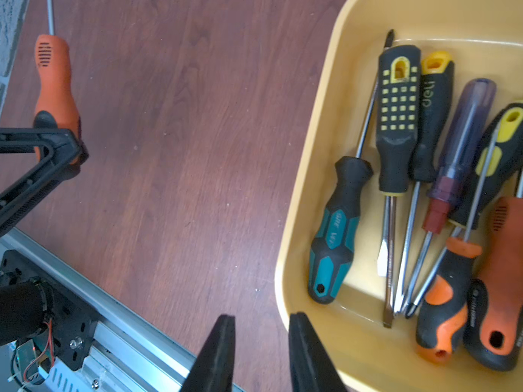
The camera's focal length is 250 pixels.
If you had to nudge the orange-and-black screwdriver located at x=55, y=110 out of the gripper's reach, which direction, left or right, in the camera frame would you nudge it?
Left
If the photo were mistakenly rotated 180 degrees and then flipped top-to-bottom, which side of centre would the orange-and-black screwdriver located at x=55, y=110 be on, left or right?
Right
